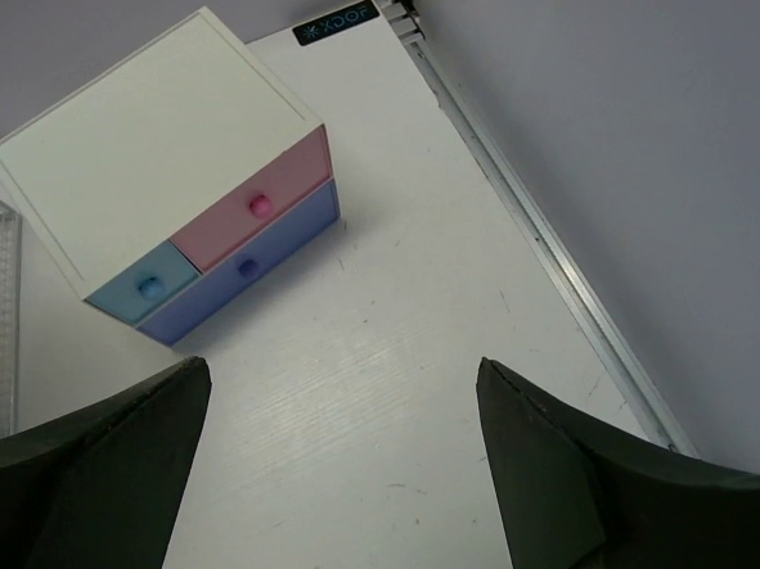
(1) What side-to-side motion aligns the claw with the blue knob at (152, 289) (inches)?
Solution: Probably 6.7 inches to the left.
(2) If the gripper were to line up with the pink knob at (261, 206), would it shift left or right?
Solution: Going by the photo, left.
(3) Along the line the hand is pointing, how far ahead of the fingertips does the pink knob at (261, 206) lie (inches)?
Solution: About 10.1 inches.
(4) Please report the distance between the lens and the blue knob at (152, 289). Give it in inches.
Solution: Looks like 16.3 inches.
